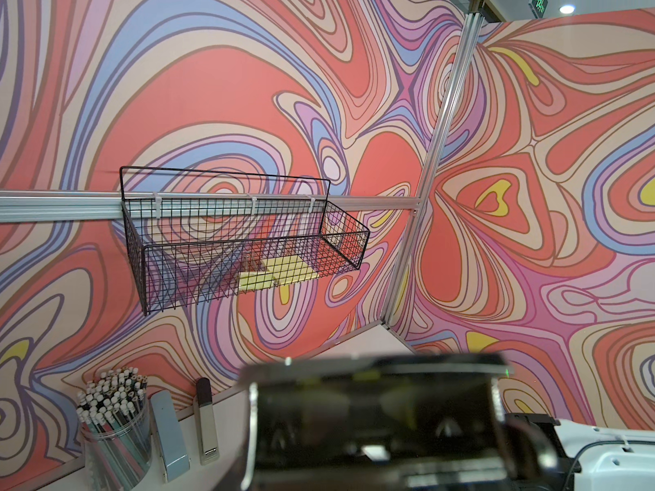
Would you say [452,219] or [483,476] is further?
[452,219]

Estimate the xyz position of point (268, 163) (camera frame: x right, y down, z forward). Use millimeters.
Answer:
(-117, -158, 577)

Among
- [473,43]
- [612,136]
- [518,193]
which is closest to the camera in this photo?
[612,136]

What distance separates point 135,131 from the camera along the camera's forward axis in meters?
0.434

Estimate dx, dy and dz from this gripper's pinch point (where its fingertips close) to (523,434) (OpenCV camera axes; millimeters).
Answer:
(221, 159, 208)

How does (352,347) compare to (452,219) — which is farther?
(352,347)

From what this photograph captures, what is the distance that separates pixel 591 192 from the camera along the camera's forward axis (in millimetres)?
561

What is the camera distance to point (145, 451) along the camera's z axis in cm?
51.8

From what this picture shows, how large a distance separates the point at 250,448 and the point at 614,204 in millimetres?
800

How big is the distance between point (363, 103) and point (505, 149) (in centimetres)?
40.1

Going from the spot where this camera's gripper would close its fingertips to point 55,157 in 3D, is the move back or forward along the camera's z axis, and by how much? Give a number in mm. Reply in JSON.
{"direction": "forward", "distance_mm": 300}

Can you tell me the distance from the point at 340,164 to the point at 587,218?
587 mm

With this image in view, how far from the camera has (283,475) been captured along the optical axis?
7.0 centimetres

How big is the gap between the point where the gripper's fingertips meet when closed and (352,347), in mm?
861

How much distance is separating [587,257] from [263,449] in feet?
2.619

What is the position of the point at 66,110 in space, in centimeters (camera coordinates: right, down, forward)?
(-33.2, -16.3, 38.6)

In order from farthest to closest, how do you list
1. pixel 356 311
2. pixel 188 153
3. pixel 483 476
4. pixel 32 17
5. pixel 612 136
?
pixel 356 311
pixel 612 136
pixel 188 153
pixel 32 17
pixel 483 476

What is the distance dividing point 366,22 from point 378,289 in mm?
739

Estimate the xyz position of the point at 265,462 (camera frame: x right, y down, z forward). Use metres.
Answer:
(-0.014, 0.048, 0.068)

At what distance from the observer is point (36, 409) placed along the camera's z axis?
0.490m

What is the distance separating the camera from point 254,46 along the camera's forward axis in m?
0.483

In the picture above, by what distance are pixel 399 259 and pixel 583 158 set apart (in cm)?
58.0

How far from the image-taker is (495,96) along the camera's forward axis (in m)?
0.702

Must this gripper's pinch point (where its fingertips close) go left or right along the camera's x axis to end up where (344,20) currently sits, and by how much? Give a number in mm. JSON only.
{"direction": "right", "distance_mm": 27}

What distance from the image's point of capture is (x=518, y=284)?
0.698 metres

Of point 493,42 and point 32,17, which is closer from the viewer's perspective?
point 32,17

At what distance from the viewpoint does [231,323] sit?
2.211ft
